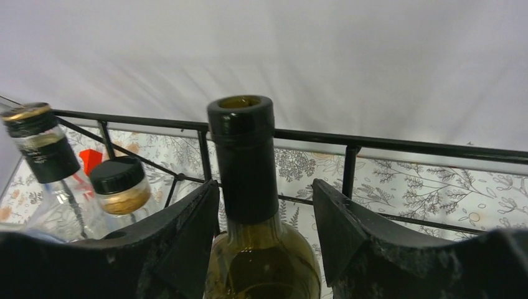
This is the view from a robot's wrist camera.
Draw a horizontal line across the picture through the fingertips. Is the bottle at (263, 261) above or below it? below
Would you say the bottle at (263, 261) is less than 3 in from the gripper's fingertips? yep
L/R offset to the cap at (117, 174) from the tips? left: 3.2 in
